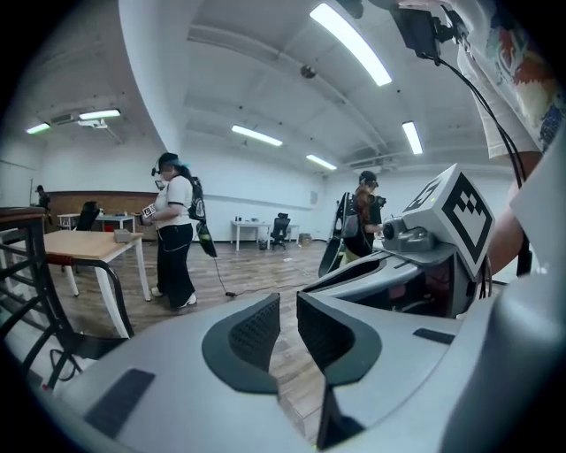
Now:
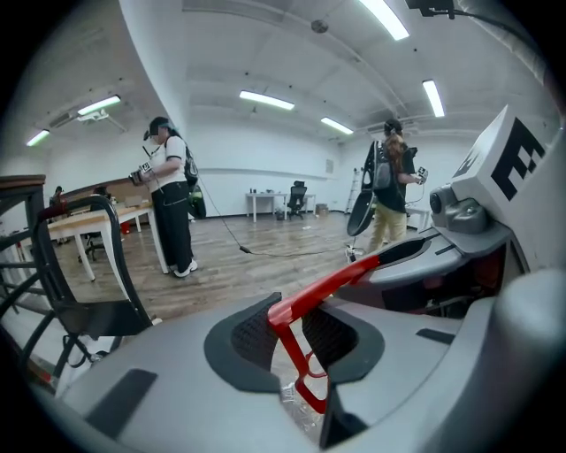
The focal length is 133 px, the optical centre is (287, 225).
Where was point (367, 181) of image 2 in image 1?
[339, 227]
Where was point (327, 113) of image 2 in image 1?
[313, 150]
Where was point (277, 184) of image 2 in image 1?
[262, 213]
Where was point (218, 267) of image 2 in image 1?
[198, 300]
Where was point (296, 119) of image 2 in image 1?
[284, 154]
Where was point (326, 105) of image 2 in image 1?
[312, 143]
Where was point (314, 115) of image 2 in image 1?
[300, 151]
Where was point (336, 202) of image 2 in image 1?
[319, 231]
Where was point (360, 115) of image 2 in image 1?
[344, 152]
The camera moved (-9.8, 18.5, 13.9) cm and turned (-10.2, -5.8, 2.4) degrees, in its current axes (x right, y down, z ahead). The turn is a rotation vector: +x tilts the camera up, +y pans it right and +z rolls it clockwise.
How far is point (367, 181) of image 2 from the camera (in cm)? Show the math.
Match in image 1: (339, 227)
Lens distortion: too large to triangulate
Depth by eye ≈ 116.9 cm
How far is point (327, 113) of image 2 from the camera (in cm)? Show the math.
Match in image 1: (313, 150)
Lens distortion: too large to triangulate
Depth by eye ≈ 324.4 cm
